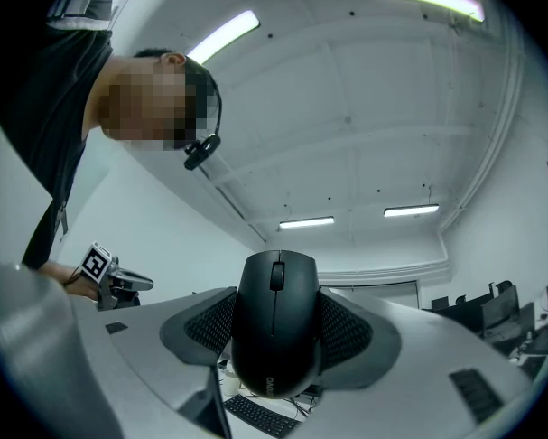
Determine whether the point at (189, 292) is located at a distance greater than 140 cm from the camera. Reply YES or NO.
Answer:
YES
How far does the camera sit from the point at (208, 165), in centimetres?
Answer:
Roughly 288.5 cm from the viewpoint.
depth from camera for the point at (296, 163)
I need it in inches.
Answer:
Looks like 98.2 in.
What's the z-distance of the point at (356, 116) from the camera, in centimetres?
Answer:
Looks like 157.2 cm.
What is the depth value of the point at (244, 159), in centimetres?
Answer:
260.5 cm from the camera.
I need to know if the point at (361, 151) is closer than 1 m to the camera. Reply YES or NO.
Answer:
NO
